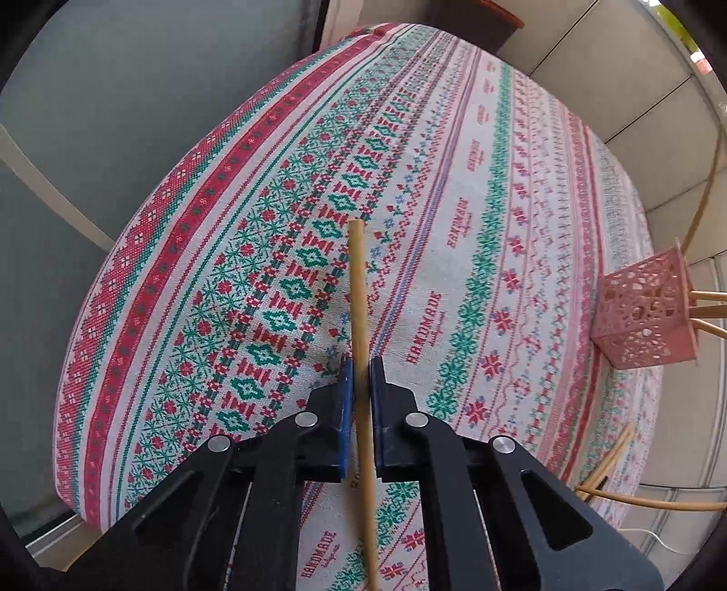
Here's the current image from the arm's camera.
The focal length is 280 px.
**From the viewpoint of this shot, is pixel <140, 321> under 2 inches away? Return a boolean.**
false

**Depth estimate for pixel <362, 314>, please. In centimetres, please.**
approximately 12.0 centimetres

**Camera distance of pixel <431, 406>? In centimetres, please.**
approximately 14.2 centimetres

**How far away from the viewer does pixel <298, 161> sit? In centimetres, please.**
approximately 15.6 centimetres

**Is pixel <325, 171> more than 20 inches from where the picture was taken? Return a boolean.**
false

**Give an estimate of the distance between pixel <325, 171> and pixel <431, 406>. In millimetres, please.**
approximately 151 millimetres

